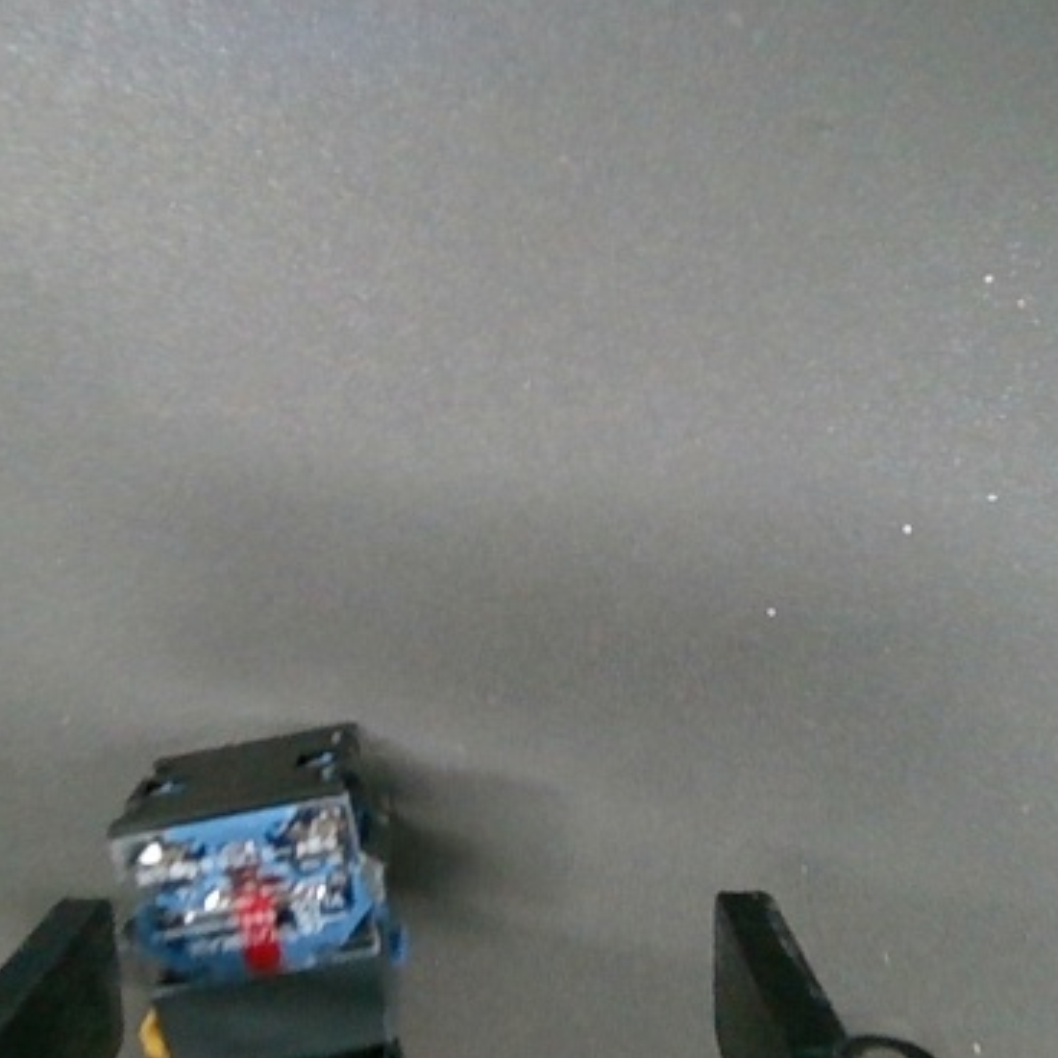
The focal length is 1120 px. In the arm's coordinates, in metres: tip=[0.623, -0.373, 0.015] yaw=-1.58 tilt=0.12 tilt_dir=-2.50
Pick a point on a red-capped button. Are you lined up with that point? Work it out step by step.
Red-capped button: pixel (281, 1007)
Spot straight below the gripper: (418, 916)
Offset right in the picture ≈ -0.018 m
Offset up in the picture ≈ 0.006 m, after correcting for the viewing angle (in raw pixels, the point is below the landing spot)
Picture right, in the arm's axes = (cos(yaw), sin(yaw)) = (cos(-1.58), sin(-1.58)) = (-0.009, -1.000)
Picture up, in the arm's axes = (-sin(yaw), cos(yaw)) = (1.000, -0.009)
Move = offset right × picture right + offset up × picture up = -0.018 × (-0.009, -1.000) + 0.006 × (1.000, -0.009) = (0.006, 0.018) m
Target = tip + move = (0.623, -0.373) + (0.006, 0.018) = (0.629, -0.355) m
Length of the move = √(0.006² + 0.018²) = 0.019 m
Lined up (within 0.02 m)? 0.019 < 0.02, so yes
